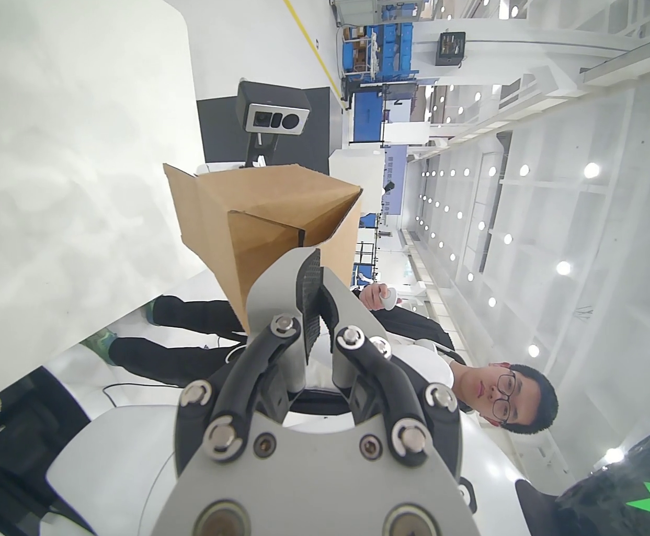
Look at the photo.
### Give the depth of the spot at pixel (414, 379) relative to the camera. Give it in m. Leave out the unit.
0.08

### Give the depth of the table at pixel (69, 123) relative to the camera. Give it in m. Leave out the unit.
0.33

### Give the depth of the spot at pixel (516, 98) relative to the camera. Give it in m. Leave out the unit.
5.06

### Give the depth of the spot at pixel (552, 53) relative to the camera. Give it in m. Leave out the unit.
4.46

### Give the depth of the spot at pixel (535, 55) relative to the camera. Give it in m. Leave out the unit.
4.61

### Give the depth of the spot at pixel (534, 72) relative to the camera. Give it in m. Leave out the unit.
4.55

